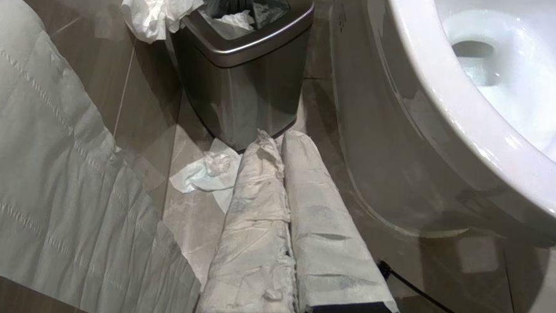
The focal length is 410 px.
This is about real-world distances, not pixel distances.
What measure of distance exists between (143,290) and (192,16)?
14.76 inches

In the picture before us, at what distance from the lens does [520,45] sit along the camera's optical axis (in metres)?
0.601

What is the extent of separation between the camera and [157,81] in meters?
0.684

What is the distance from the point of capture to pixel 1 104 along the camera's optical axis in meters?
0.146

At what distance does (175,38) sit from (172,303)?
1.276 feet

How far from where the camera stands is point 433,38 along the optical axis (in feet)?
1.320

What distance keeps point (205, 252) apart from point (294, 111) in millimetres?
310

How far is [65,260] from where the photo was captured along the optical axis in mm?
198

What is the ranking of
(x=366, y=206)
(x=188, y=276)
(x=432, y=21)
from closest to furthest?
(x=432, y=21)
(x=188, y=276)
(x=366, y=206)

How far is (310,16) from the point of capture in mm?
567

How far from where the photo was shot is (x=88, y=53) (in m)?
0.420

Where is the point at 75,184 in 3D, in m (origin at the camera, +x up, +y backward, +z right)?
(-0.015, -0.205, -0.107)

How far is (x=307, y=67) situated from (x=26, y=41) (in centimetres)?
77.8

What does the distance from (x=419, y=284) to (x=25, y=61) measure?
0.678 metres

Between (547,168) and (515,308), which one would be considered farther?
(515,308)

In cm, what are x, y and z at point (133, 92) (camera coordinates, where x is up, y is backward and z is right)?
(9.1, -57.1, -20.7)

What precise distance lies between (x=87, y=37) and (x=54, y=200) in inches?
11.33

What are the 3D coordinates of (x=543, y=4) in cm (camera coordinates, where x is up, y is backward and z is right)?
(20.1, -57.4, 35.0)

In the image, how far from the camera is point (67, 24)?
371 millimetres

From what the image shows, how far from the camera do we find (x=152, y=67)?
656mm

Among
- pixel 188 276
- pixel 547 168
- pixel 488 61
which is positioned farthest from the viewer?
pixel 488 61

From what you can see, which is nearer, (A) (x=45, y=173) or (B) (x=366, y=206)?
(A) (x=45, y=173)

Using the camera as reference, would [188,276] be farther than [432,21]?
Yes
